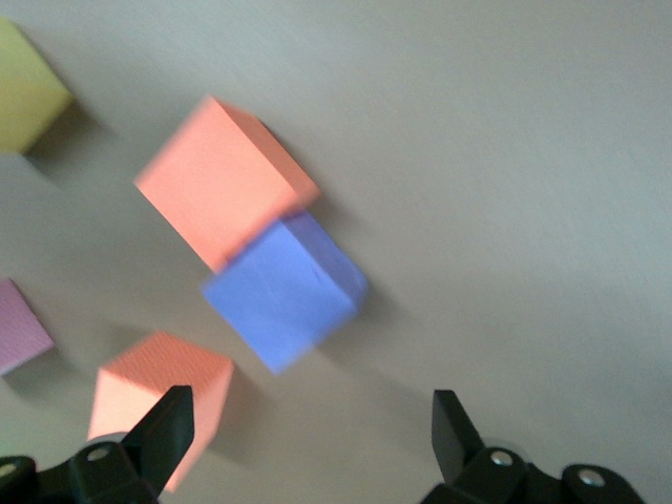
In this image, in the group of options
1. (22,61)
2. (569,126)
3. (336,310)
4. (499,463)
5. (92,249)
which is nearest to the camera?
(499,463)

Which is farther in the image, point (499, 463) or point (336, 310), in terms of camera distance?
point (336, 310)

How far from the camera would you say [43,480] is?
100 millimetres

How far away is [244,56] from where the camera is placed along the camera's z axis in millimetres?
245

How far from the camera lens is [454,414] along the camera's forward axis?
13.0cm

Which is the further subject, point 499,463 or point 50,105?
point 50,105

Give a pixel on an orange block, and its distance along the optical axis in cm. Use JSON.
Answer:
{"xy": [223, 177], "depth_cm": 20.0}

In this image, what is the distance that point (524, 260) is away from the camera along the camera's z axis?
0.24 metres

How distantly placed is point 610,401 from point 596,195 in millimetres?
129

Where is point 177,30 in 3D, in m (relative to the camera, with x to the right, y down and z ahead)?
(-0.099, -0.139, 0.248)

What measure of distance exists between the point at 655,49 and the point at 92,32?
32.7cm

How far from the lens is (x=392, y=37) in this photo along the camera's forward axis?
0.756 feet

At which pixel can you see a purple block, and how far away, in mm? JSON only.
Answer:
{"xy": [18, 332], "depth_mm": 289}

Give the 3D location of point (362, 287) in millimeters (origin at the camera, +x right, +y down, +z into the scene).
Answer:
(15, 19, 255)

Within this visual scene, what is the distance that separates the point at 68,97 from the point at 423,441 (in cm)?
33.3

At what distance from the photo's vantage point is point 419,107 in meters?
0.23

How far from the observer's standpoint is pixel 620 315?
0.791 feet

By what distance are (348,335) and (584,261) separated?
5.93 inches

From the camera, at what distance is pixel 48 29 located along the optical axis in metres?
0.26
